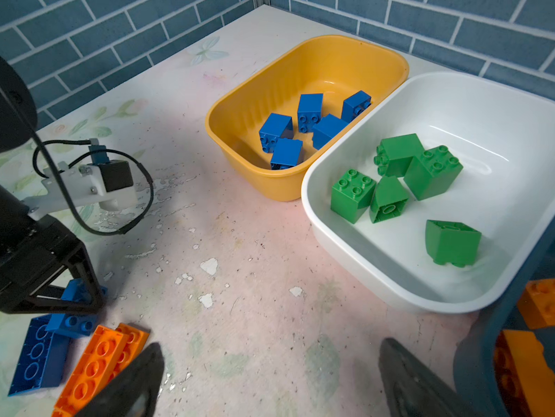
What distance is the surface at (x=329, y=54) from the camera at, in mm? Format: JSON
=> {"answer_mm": 362}
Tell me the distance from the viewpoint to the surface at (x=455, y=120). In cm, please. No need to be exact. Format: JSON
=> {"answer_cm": 30}
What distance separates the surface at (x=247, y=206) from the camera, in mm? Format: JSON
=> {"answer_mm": 298}
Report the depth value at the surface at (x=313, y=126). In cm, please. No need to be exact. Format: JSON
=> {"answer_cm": 31}
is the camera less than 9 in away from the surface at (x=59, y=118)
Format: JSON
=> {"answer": false}
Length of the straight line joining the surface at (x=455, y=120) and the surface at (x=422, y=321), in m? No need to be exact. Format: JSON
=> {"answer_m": 0.23}
